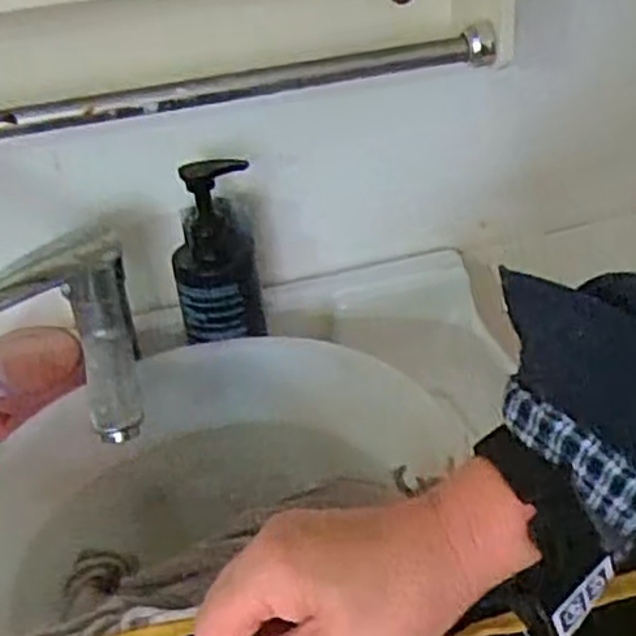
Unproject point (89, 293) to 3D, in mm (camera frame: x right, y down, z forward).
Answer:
(-151, -16, 579)

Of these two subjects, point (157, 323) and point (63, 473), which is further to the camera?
point (157, 323)

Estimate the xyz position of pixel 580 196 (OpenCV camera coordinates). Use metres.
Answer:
(0.246, -0.114, 0.793)

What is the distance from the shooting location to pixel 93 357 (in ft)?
1.913

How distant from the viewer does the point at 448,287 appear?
73.8 centimetres

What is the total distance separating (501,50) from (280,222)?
0.219 meters

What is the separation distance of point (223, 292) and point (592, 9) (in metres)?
0.380

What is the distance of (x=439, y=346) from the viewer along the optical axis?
2.347ft

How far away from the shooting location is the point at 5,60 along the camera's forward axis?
570 mm

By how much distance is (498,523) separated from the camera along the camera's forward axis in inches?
12.75

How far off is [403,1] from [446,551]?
0.441 meters

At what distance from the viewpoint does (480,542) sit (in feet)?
1.063

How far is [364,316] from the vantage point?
0.716 meters

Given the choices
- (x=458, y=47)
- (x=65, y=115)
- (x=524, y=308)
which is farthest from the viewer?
(x=458, y=47)

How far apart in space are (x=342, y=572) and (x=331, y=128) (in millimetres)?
408

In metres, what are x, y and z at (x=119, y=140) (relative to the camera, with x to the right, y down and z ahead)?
(-0.139, -0.125, 0.608)

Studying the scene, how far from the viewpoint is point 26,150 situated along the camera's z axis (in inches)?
23.84

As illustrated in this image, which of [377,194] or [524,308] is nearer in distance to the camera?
[524,308]

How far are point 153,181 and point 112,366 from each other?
0.480ft

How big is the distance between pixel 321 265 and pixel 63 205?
0.214 meters

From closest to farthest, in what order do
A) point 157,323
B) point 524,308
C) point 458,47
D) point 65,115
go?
point 524,308
point 65,115
point 458,47
point 157,323

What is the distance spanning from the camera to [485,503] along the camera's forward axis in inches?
12.83

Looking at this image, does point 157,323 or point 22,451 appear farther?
point 157,323
